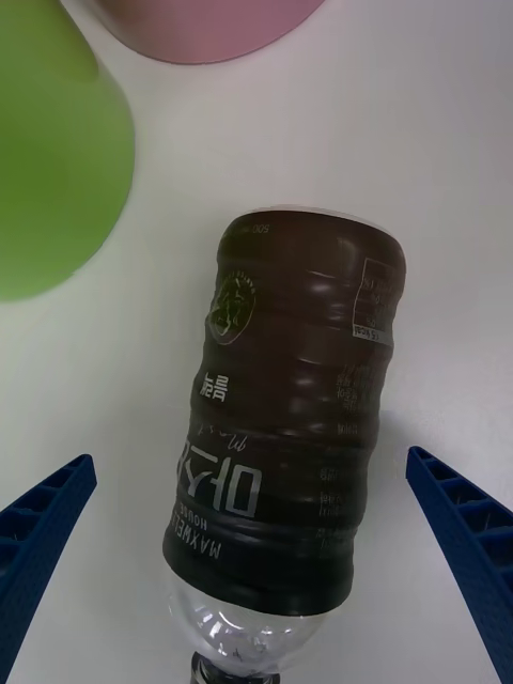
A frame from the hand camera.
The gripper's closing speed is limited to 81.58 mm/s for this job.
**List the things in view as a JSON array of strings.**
["bottle with dark brown label", "rounded green object", "pink object", "left blue gripper finger", "right blue gripper finger", "pale surface"]

**What is the depth value of the dark brown wrap label near <290, 437>? In cm, please.**
approximately 12.4cm

**Between point <413, 191> and point <337, 359>, what's closest to the camera?**
point <337, 359>

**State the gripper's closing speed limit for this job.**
The closing speed limit is 81.58 mm/s.

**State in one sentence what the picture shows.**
A dark-labeled Maxwell House bottle is seen on a whitish surface between two blue gripper fingers, with green and pink objects partly in view.

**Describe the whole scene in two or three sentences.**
A plastic bottle with a dark brown label and a clear neck lies upside down in the view on a pale surface. Blue gripper fingers show at the left and right edges. A rounded green object and a pink object are partly visible at the top.

